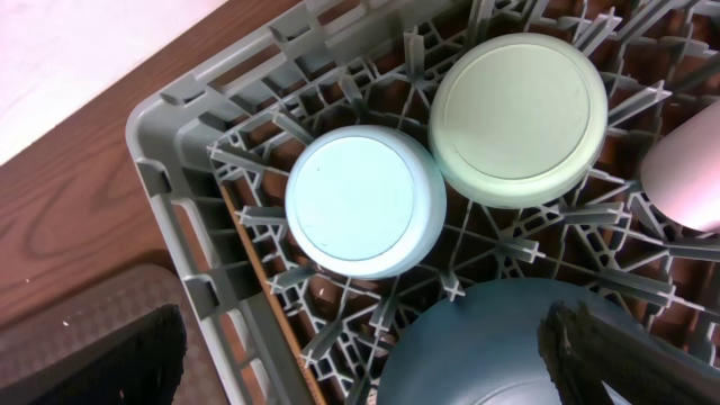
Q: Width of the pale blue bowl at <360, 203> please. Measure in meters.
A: 0.11 m.
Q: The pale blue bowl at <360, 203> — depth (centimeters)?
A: 23 cm.
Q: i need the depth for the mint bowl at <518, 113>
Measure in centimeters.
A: 22 cm.
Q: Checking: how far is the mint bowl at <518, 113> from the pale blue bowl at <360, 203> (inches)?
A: 4 in.
